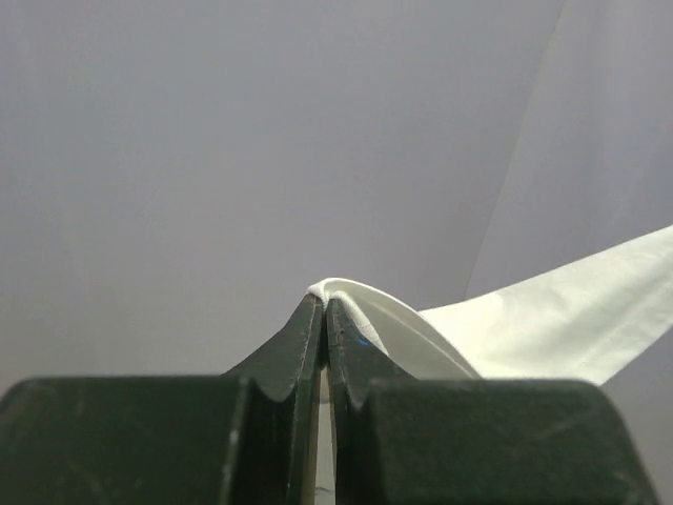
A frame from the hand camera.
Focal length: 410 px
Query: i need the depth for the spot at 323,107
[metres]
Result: 0.649 metres from the camera.
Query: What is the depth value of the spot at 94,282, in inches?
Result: About 24.2 inches from the camera.
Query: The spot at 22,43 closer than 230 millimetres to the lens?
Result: no
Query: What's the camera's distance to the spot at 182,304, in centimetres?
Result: Looks like 70.2 centimetres.
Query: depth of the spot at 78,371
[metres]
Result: Estimated at 0.671 metres.
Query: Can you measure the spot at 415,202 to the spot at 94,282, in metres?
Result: I get 0.595 metres.
